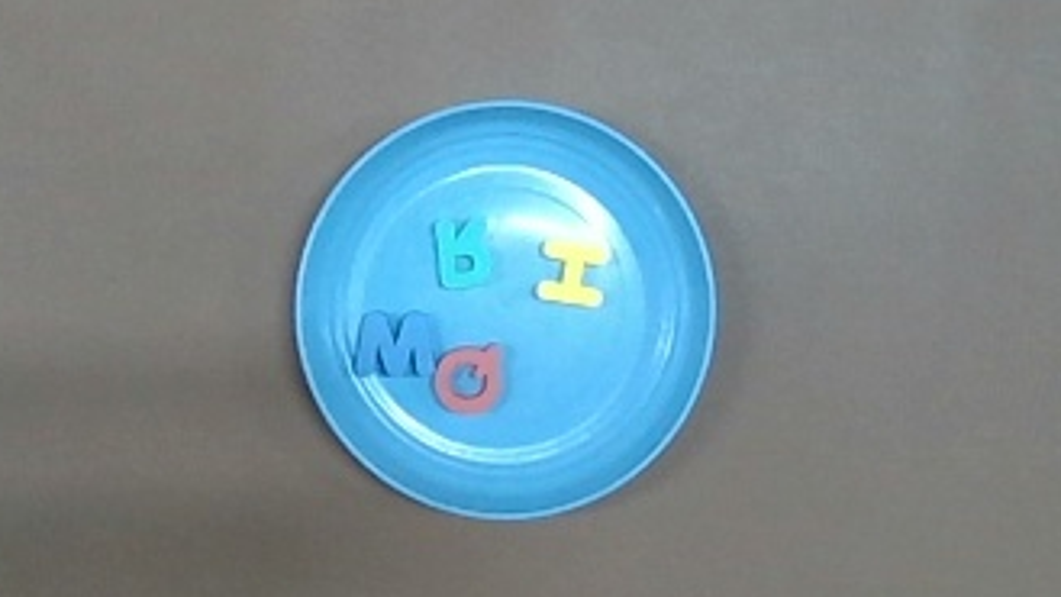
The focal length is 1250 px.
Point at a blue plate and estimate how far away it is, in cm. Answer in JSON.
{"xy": [504, 295], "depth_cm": 60.8}
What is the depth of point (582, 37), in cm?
60.9
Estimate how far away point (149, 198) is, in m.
0.620
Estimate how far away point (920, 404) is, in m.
0.604
